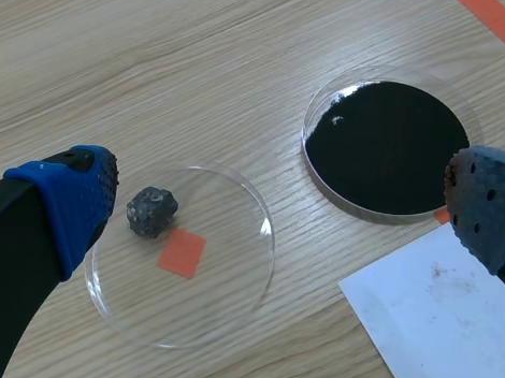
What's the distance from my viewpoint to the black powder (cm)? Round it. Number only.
22
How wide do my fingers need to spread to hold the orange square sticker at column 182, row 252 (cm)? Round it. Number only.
2
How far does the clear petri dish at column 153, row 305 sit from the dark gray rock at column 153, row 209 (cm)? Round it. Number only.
4
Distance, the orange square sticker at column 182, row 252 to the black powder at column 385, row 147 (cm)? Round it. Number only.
11
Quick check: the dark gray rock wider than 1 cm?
yep
